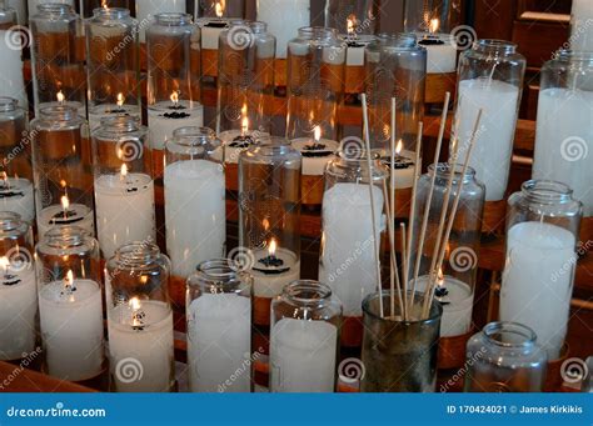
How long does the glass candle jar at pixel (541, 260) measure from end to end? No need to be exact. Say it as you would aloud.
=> Twenty centimetres
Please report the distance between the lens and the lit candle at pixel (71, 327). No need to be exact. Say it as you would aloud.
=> One hundred seventy-four centimetres
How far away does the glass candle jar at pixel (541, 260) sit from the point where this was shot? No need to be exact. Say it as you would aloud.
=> One hundred sixty-seven centimetres
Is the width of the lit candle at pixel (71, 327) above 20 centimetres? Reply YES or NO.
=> NO
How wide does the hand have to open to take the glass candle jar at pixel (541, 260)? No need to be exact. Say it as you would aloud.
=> Eight centimetres
